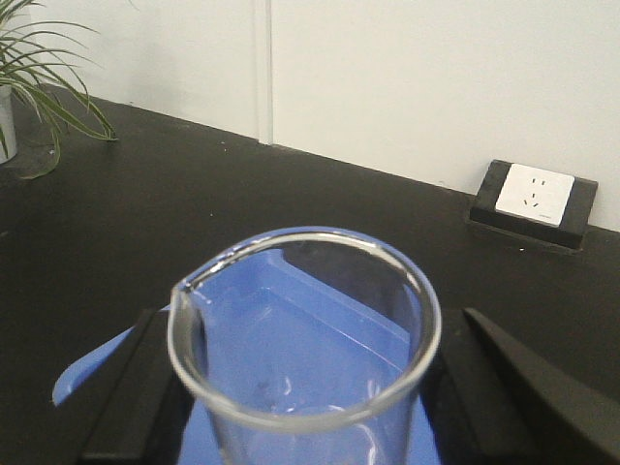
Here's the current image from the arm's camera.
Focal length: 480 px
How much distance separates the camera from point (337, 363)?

Around 0.130 m.

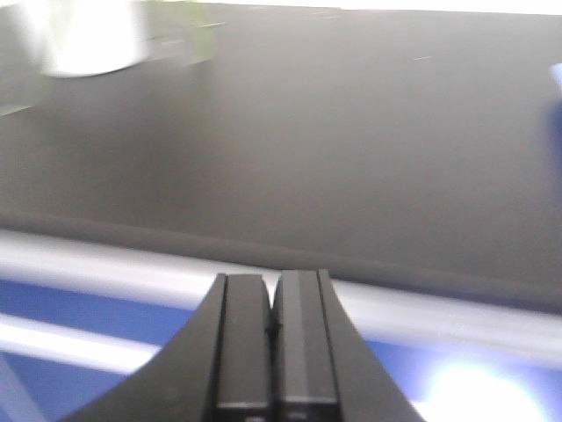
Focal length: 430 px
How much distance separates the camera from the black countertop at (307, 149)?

Around 0.426 m.

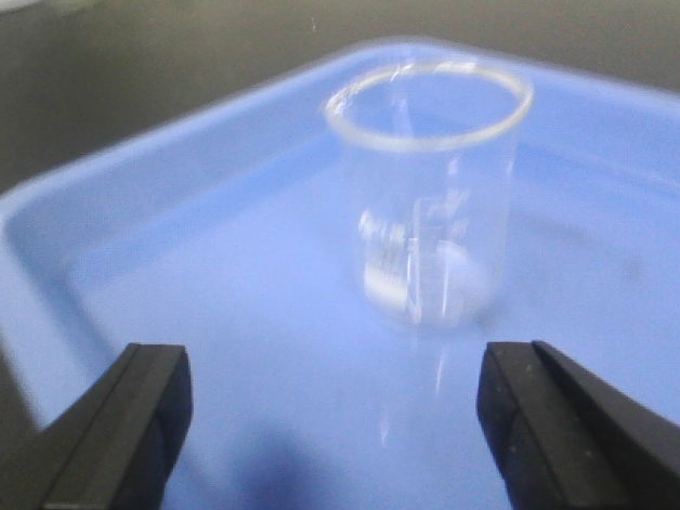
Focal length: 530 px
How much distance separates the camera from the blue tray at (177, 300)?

Around 0.210 m.

